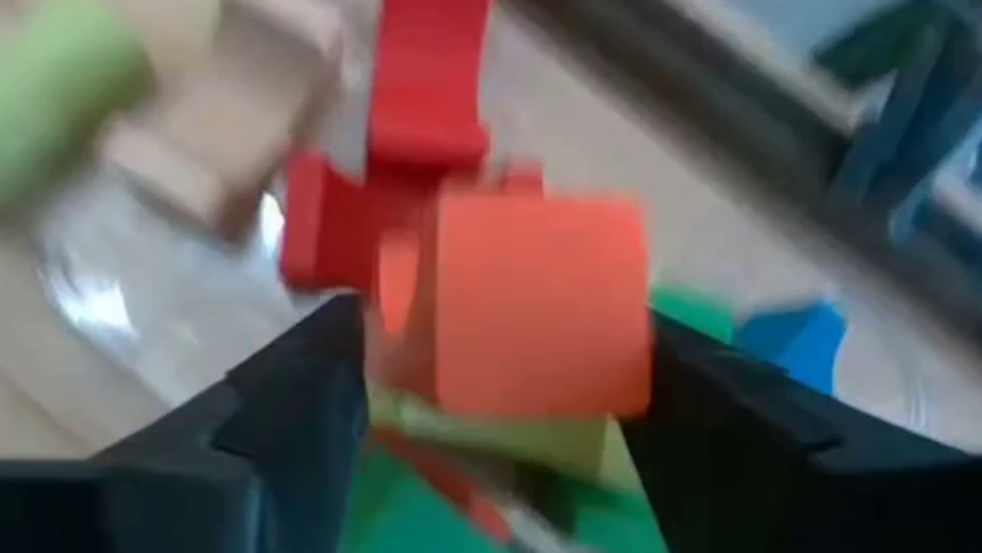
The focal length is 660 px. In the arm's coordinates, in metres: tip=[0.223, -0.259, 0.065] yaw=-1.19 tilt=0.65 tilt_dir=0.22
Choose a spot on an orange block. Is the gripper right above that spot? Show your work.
Orange block: at (535, 258)
Spot straight below the gripper: (492, 322)
Offset right in the picture ~ -0.002 m
Offset up in the picture ~ 0.004 m
Picture right, in the arm's axes = (cos(yaw), sin(yaw)) = (cos(-1.19), sin(-1.19)) = (0.372, -0.928)
Picture up, in the arm's axes = (-sin(yaw), cos(yaw)) = (0.928, 0.372)
Move = offset right * picture right + offset up * picture up = -0.002 * (0.372, -0.928) + 0.004 * (0.928, 0.372) = (0.003, 0.003) m
New position = tip + move = (0.223, -0.259) + (0.003, 0.003) = (0.226, -0.256) m
Length of the move = sqrt(0.003**2 + 0.003**2) = 0.004 m
Lined up (within 0.02 m)? 0.004 < 0.02, so yes
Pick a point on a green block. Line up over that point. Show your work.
Green block: at (1, 126)
Spot straight below the gripper: (492, 322)
Offset right in the picture ~ -0.105 m
Offset up in the picture ~ 0.047 m
Picture right, in the arm's axes = (cos(yaw), sin(yaw)) = (cos(-1.19), sin(-1.19)) = (0.372, -0.928)
Picture up, in the arm's axes = (-sin(yaw), cos(yaw)) = (0.928, 0.372)
Move = offset right * picture right + offset up * picture up = -0.105 * (0.372, -0.928) + 0.047 * (0.928, 0.372) = (0.005, 0.115) m
New position = tip + move = (0.223, -0.259) + (0.005, 0.115) = (0.228, -0.144) m
Length of the move = sqrt(0.005**2 + 0.115**2) = 0.115 m
Already lined up (within 0.02 m)? 0.115 >= 0.02, so no
